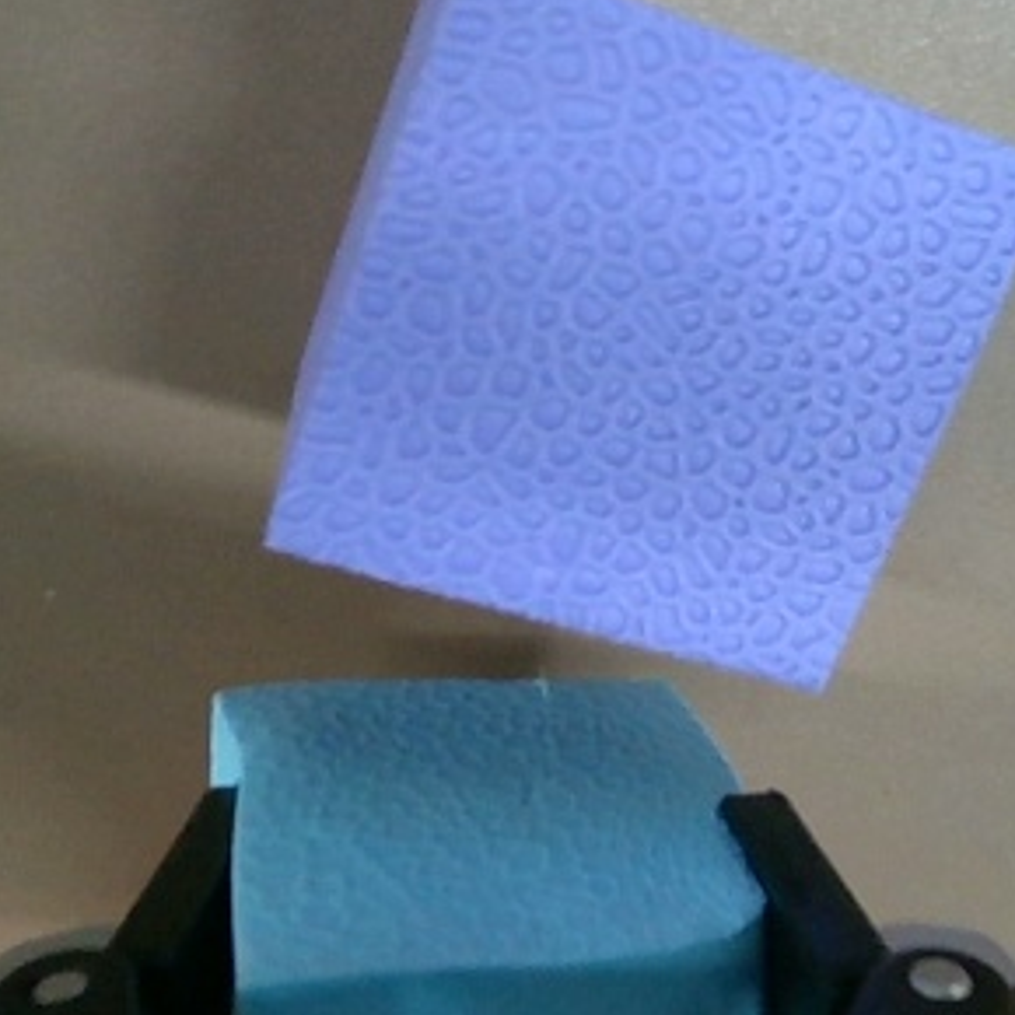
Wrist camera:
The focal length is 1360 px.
the purple block @ <659, 355> breadth (mm): 58
the light blue block @ <484, 953> z distance from camera (mm): 122
